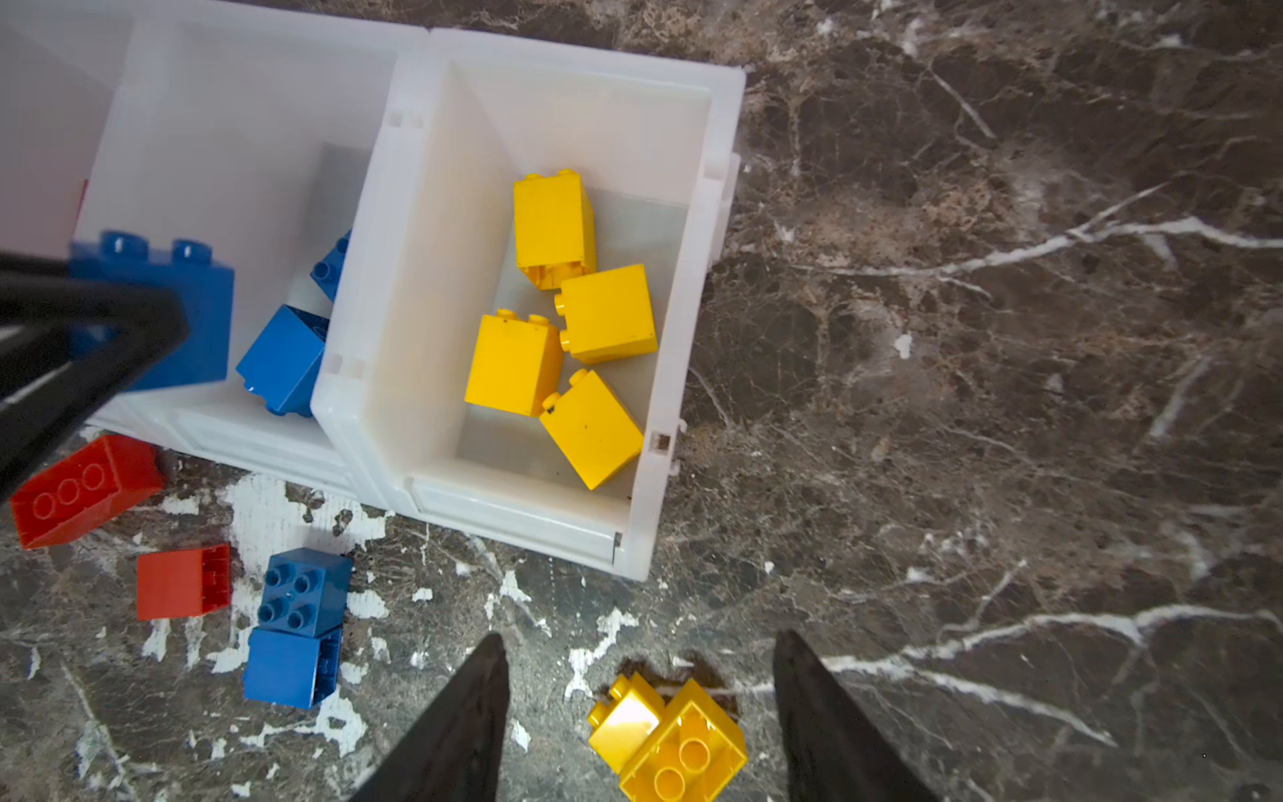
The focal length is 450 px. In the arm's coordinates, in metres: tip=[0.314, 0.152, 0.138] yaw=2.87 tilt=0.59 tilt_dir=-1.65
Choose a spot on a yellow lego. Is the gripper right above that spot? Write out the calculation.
Yellow lego: pixel (550, 202)
Spot straight below the gripper: (667, 542)
Offset right in the image ~ -0.049 m
Offset up in the image ~ 0.147 m
Image right, in the arm's axes = (cos(yaw), sin(yaw)) = (cos(2.87), sin(2.87)) = (-0.963, 0.268)
Image up, in the arm's axes = (-sin(yaw), cos(yaw)) = (-0.268, -0.963)
Move = offset right * image right + offset up * image up = -0.049 * (-0.963, 0.268) + 0.147 * (-0.268, -0.963) = (0.008, -0.155) m
Target = tip + move = (0.314, 0.152) + (0.008, -0.155) = (0.322, -0.003) m
Distance to move = sqrt(0.008**2 + (-0.155)**2) = 0.155 m
Lined up (within 0.02 m)? 0.155 >= 0.02, so no
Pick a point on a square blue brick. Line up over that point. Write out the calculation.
Square blue brick: pixel (291, 672)
Spot straight below the gripper: (667, 542)
Offset right in the image ~ -0.186 m
Offset up in the image ~ -0.059 m
Image right, in the arm's axes = (cos(yaw), sin(yaw)) = (cos(2.87), sin(2.87)) = (-0.963, 0.268)
Image up, in the arm's axes = (-sin(yaw), cos(yaw)) = (-0.268, -0.963)
Move = offset right * image right + offset up * image up = -0.186 * (-0.963, 0.268) + (-0.059) * (-0.268, -0.963) = (0.195, 0.007) m
Target = tip + move = (0.314, 0.152) + (0.195, 0.007) = (0.509, 0.159) m
Distance to move = sqrt(0.195**2 + 0.007**2) = 0.195 m
Lined up before the move (within 0.02 m)? 0.195 >= 0.02, so no
